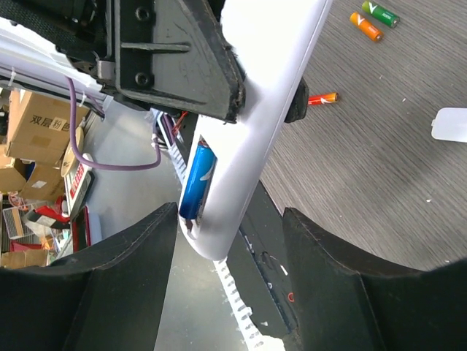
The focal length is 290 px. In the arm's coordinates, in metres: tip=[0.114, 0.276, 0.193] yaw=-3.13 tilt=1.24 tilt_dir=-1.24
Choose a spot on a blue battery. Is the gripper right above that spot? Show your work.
Blue battery: at (200, 175)
Spot straight below the gripper: (229, 209)
Gap right in the image ≈ 0.003 m
Gap up in the image ≈ 0.013 m
Image right, in the arm's axes = (cos(yaw), sin(yaw)) = (cos(-3.13), sin(-3.13)) = (-1.000, -0.012)
Image up, in the arm's axes = (-sin(yaw), cos(yaw)) = (0.012, -1.000)
Move = gap right × image right + gap up × image up = 0.003 × (-1.000, -0.012) + 0.013 × (0.012, -1.000) = (-0.003, -0.013) m
Target = tip + move = (0.114, 0.276) + (-0.003, -0.013) = (0.111, 0.263) m
Distance to move = √((-0.003)² + (-0.013)²) = 0.013 m
Lined up (within 0.02 m)? 0.013 < 0.02, so yes
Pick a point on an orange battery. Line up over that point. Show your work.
Orange battery: at (373, 33)
Spot straight below the gripper: (229, 209)
Gap right in the image ≈ 0.042 m
Gap up in the image ≈ 0.185 m
Image right, in the arm's axes = (cos(yaw), sin(yaw)) = (cos(-3.13), sin(-3.13)) = (-1.000, -0.012)
Image up, in the arm's axes = (-sin(yaw), cos(yaw)) = (0.012, -1.000)
Move = gap right × image right + gap up × image up = 0.042 × (-1.000, -0.012) + 0.185 × (0.012, -1.000) = (-0.040, -0.186) m
Target = tip + move = (0.114, 0.276) + (-0.040, -0.186) = (0.074, 0.090) m
Distance to move = √((-0.040)² + (-0.186)²) = 0.190 m
Lined up to begin with (within 0.02 m)? 0.190 ≥ 0.02, so no
